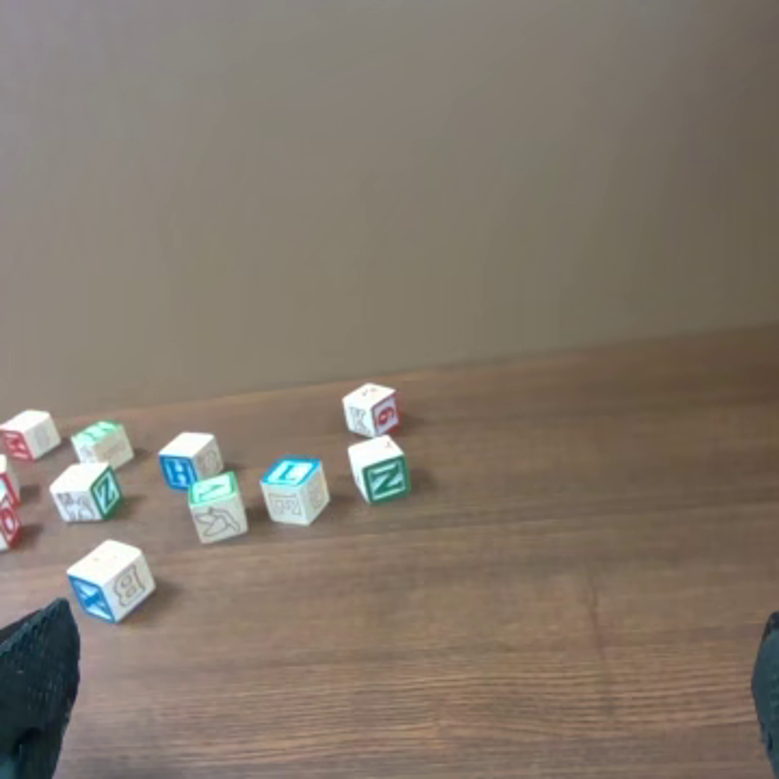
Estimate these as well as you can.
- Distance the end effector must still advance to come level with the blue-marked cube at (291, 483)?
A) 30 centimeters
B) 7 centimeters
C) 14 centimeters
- A)
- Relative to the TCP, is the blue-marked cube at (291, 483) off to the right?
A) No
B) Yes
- A)
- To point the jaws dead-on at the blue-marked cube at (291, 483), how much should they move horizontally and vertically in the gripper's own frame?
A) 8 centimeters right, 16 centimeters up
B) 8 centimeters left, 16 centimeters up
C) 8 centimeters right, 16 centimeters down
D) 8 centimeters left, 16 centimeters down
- D)
